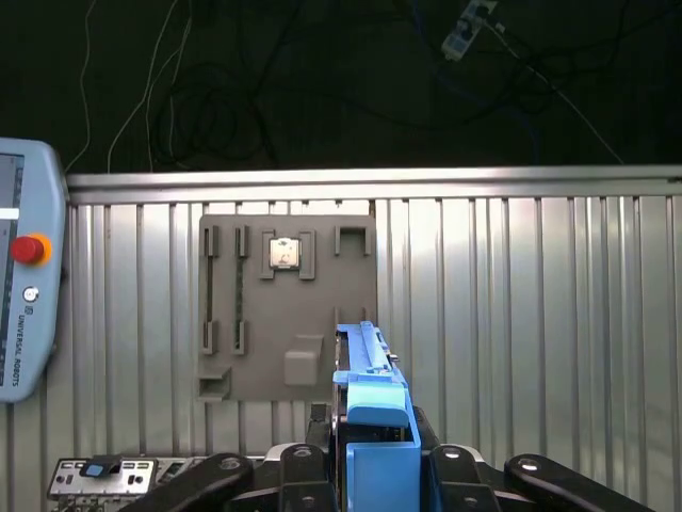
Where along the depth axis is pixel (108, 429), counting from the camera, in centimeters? 50.1cm
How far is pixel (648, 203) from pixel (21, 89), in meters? 1.711m
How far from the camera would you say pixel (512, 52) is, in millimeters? 1339mm
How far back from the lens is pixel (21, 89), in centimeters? 135.0cm
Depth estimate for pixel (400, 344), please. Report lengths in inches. 19.7in
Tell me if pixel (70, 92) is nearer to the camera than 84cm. No
